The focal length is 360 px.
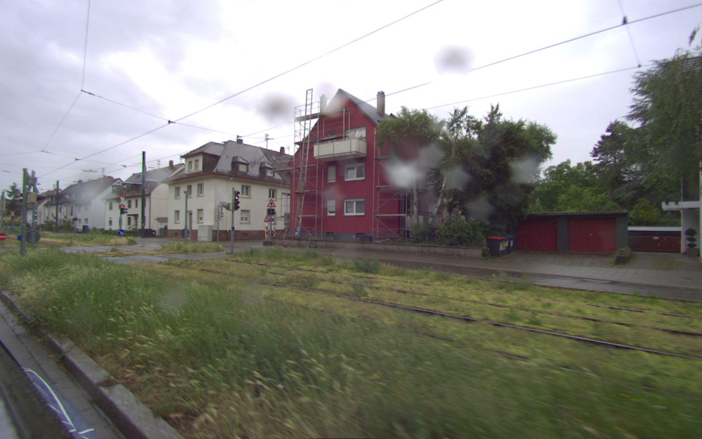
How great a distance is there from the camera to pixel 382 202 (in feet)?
88.8

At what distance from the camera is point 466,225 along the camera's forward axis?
19.9m

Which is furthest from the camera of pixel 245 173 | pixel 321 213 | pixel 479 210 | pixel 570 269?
pixel 245 173

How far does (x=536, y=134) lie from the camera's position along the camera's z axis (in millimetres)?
23948

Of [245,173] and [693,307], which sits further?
[245,173]

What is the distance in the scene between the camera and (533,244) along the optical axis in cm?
2388

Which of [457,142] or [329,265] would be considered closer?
[329,265]

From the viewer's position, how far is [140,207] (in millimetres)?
58270

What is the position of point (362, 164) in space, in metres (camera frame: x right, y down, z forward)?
(1.32, -4.02, 28.22)

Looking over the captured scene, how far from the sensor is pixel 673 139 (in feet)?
45.3

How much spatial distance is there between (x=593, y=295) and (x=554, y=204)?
4485 cm

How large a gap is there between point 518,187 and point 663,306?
14256 millimetres

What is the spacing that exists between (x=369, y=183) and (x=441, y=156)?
716 centimetres

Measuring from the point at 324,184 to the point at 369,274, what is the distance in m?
18.7

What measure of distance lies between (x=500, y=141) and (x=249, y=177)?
27.1 m

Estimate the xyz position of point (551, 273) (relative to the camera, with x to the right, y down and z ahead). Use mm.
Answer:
(8252, 2139, 14605)

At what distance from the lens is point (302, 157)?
3001 cm

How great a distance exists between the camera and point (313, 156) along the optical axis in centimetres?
3108

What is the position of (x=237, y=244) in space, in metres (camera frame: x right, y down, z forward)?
(-11.16, 2.66, 37.63)

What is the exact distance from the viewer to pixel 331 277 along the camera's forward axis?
39.1ft

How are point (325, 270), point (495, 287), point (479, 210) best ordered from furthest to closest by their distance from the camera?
point (479, 210)
point (325, 270)
point (495, 287)

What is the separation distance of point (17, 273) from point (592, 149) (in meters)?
56.5

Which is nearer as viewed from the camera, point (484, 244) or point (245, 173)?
point (484, 244)
